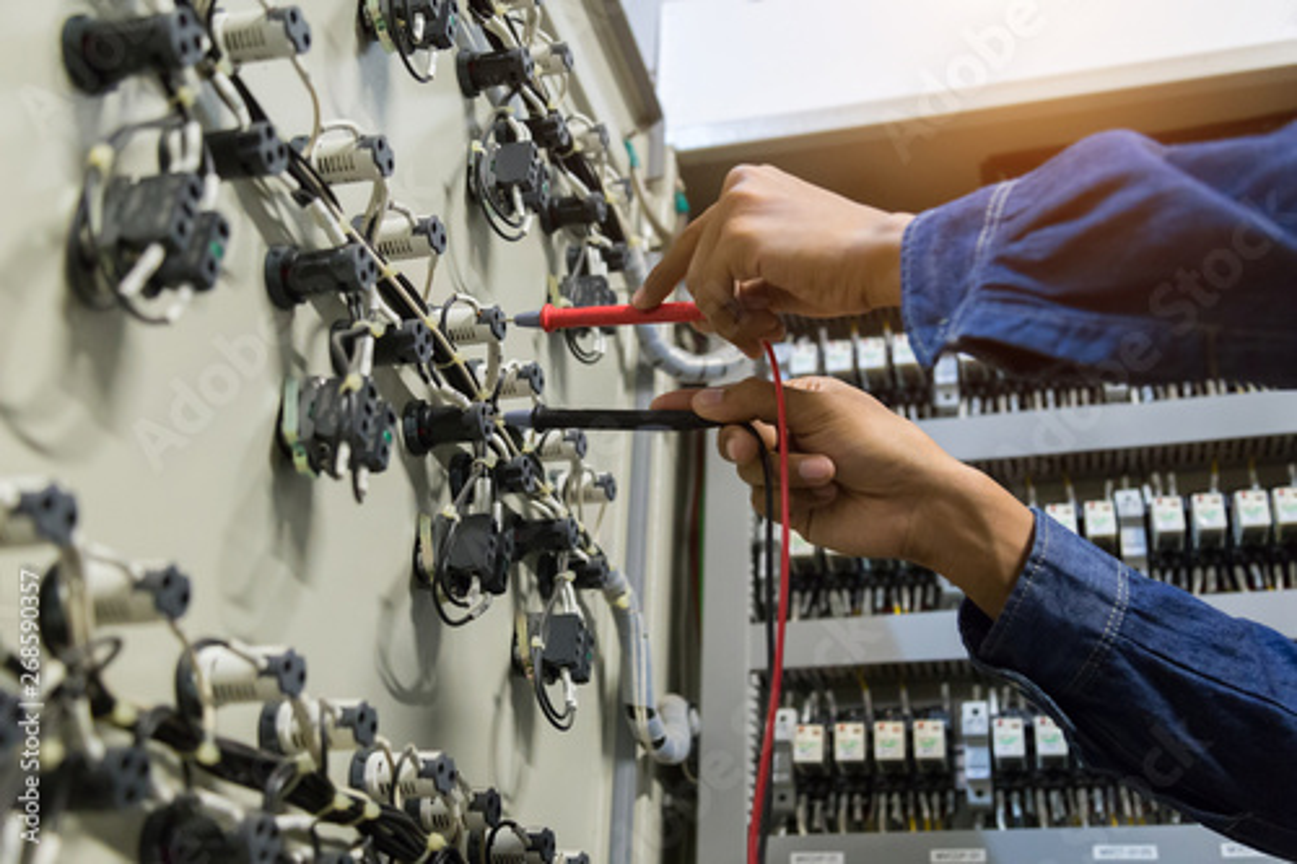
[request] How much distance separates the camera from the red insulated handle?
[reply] 1.03 metres
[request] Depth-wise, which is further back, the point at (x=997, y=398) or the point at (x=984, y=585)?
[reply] The point at (x=997, y=398)
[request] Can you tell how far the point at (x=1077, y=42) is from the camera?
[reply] 1.45 metres
